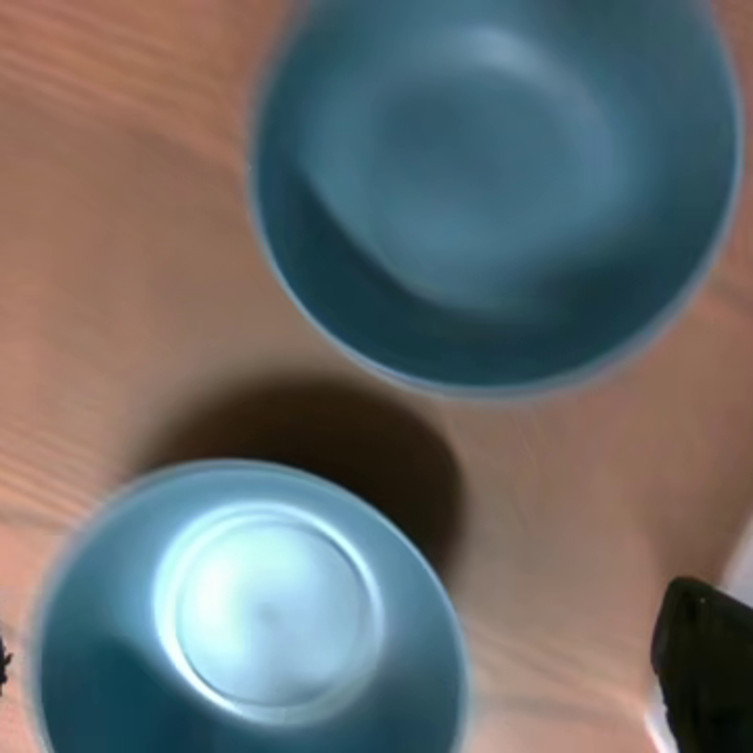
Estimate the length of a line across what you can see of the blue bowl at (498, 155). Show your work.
True size ≈ 16.8 cm
Edge pixels: (252, 197), (735, 197)
Size in pixels = 735 − 252 = 483 px
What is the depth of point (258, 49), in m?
0.30
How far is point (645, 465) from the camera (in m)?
0.30
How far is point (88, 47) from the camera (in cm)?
30.7
